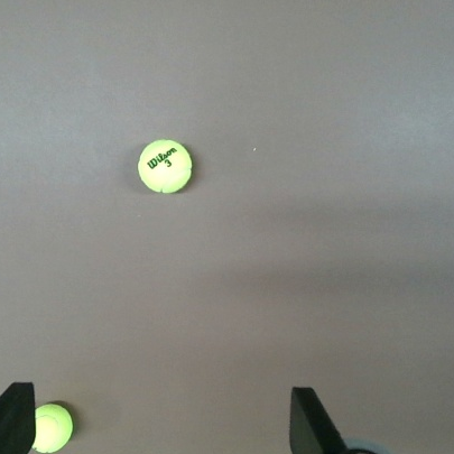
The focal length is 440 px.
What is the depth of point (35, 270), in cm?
63.1
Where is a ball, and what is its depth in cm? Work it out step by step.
Pixel: (166, 163)
Edges: (138, 166), (191, 166)
Span in the image = 191 - 138 = 53 px
Physical span ≈ 6.6 cm
Distance from the camera = focal length · physical span / span in the image = 440 · 6.6 / 53 = 54.8 cm
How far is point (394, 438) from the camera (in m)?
0.67
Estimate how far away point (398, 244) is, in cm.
61.3
